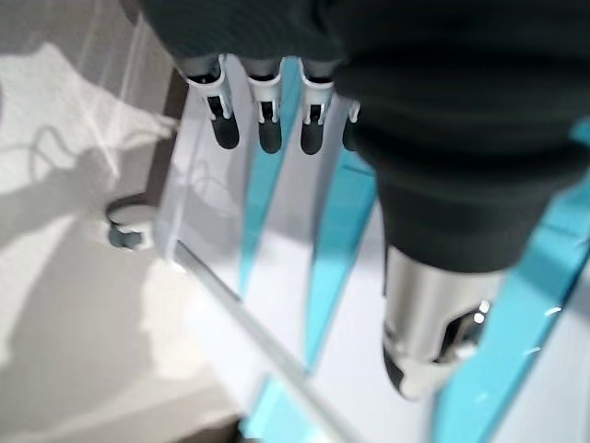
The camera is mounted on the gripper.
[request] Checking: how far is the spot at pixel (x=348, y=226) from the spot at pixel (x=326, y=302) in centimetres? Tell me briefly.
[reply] Approximately 5.0 centimeters.
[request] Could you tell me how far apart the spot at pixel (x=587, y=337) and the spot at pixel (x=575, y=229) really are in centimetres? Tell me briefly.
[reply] Somewhere around 3.9 centimeters.
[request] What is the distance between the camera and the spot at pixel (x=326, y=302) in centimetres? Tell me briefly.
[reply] Estimated at 18.1 centimeters.
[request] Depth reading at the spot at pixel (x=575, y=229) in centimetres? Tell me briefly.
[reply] The depth is 10.5 centimeters.
